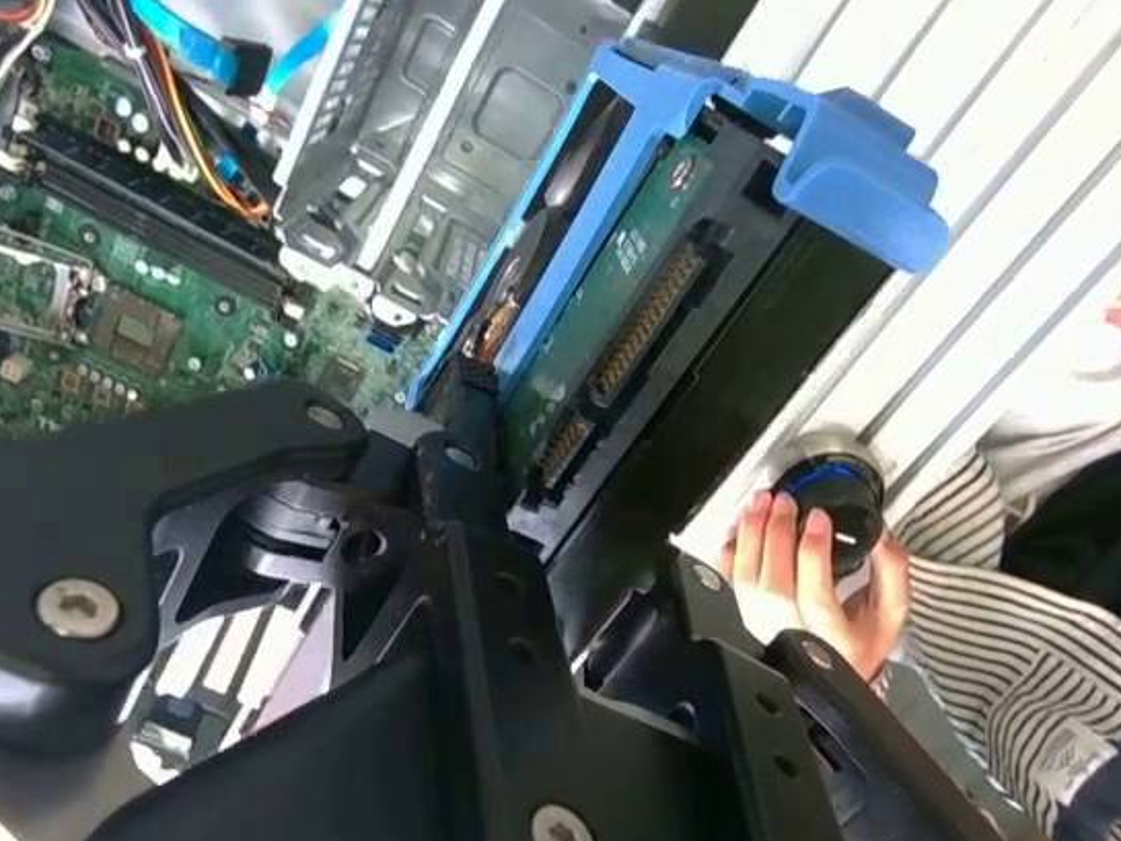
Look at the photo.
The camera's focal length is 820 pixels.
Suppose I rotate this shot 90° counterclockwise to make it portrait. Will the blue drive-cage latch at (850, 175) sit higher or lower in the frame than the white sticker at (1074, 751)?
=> lower
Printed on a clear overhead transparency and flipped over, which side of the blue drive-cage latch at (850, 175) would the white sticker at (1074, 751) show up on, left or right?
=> left
